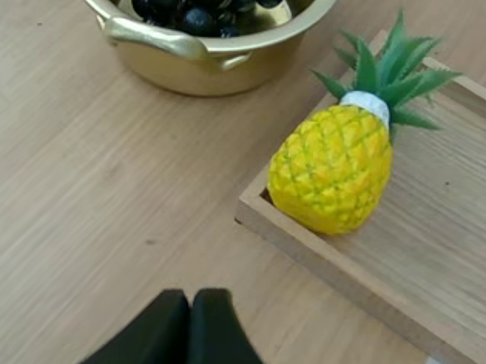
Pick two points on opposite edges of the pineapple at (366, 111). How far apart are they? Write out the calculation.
Real span ≈ 12.0 cm
Opposite edges: (287, 214), (424, 37)
Span in pixels = √((424 − 287)² + (214 − 37)²) = 224 px
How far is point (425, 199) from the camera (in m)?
0.35
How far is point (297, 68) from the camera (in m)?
0.40
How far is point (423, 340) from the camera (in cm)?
30.4
